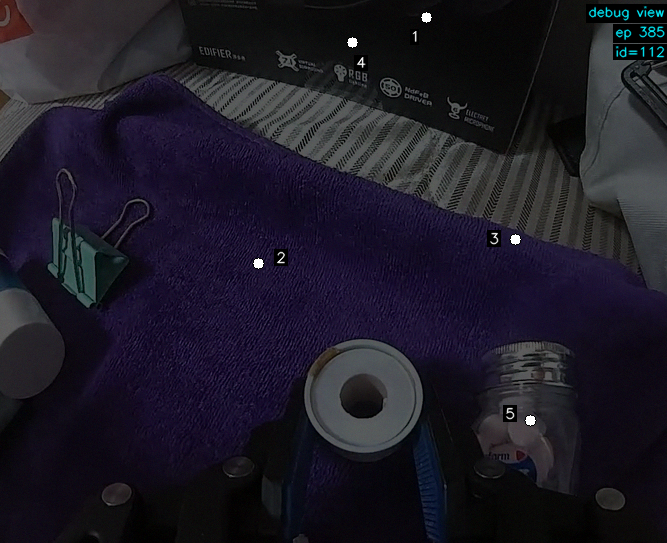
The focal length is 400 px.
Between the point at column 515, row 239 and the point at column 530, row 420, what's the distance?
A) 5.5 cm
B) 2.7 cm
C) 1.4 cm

A

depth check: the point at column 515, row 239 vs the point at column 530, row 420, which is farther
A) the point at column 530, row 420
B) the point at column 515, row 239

B

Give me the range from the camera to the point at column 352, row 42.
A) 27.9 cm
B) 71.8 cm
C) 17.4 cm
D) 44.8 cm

C

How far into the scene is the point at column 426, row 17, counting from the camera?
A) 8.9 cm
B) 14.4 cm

B

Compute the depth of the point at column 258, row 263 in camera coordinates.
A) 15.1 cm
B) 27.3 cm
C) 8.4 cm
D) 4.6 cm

A

